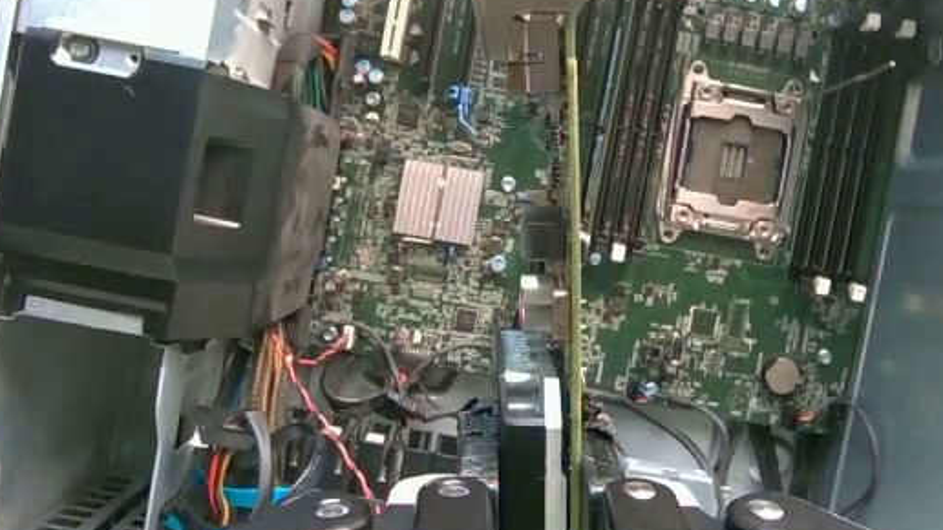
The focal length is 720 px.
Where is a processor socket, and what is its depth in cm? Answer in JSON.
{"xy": [733, 137], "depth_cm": 40.2}
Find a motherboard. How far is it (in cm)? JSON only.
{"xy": [746, 55], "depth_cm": 40.3}
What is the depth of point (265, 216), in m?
0.284
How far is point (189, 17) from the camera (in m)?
0.251
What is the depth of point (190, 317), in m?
0.266
